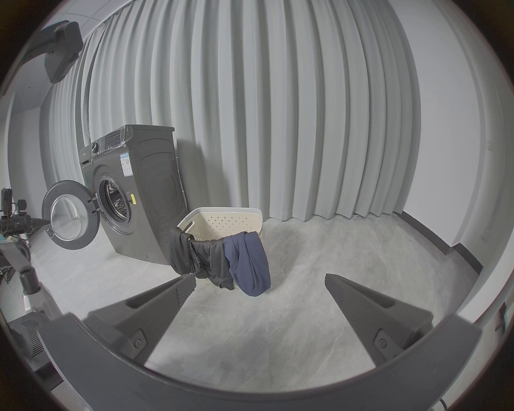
[INFO] the navy garment at x=245, y=254 - width: 152 millimetres.
[INFO] distance from the basket at x=207, y=223 to the grey washing machine at x=132, y=190: 440 millimetres.
[INFO] camera depth of the navy garment at x=245, y=254: 478 millimetres.
